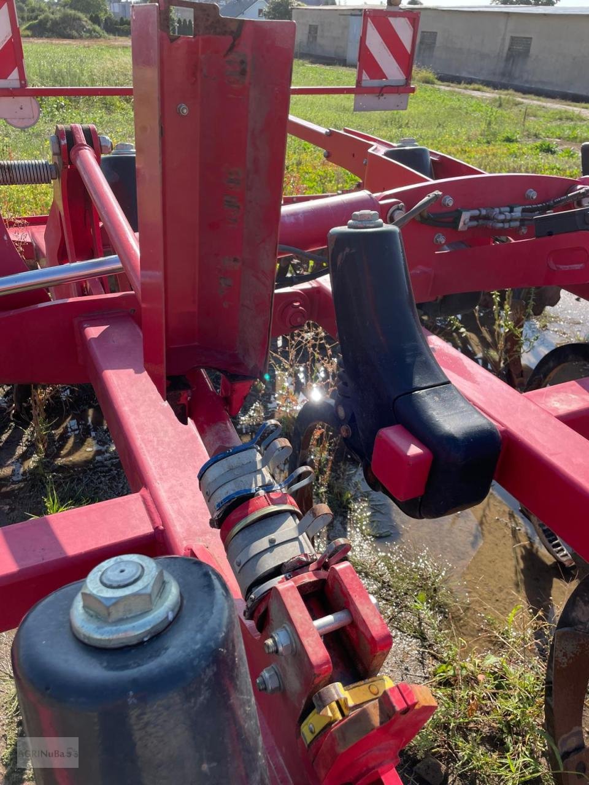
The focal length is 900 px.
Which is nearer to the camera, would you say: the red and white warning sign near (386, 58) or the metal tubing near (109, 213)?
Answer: The metal tubing.
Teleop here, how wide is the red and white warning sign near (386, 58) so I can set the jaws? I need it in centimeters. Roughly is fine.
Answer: 28 cm.
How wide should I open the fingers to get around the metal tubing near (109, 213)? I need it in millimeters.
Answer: 55 mm.
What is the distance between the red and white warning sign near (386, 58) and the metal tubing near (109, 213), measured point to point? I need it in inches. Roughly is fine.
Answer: 110 in.
